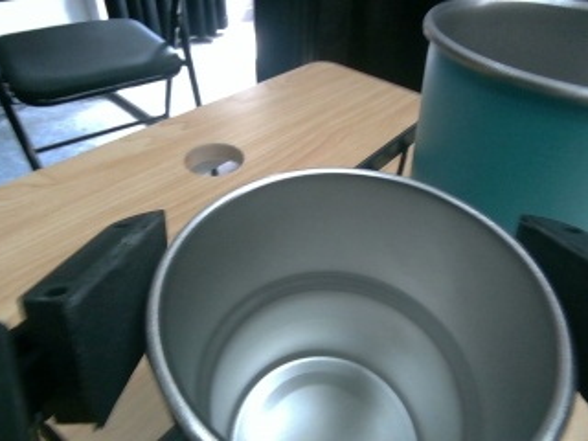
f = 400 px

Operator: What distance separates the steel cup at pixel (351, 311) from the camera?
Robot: approximately 4.2 in
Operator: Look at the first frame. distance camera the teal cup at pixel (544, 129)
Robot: approximately 3.6 in
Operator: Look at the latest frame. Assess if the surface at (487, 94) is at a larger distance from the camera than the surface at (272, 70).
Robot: no
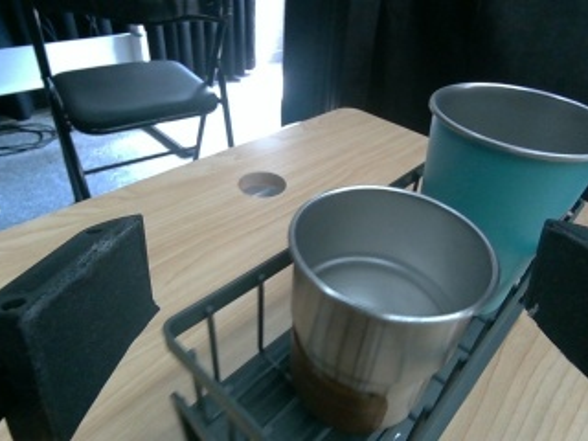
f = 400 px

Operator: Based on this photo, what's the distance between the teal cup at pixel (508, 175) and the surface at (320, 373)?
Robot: approximately 4.4 in
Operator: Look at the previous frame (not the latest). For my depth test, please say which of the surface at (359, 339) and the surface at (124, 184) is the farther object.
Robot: the surface at (124, 184)
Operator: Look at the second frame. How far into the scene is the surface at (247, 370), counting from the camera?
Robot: approximately 8.0 in
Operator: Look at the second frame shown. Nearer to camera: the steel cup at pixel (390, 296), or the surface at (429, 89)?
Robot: the steel cup at pixel (390, 296)
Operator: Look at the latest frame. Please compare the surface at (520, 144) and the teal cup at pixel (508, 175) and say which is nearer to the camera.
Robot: the teal cup at pixel (508, 175)
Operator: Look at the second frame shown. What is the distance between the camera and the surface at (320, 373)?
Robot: approximately 6.2 in
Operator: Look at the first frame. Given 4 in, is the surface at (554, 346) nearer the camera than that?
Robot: yes
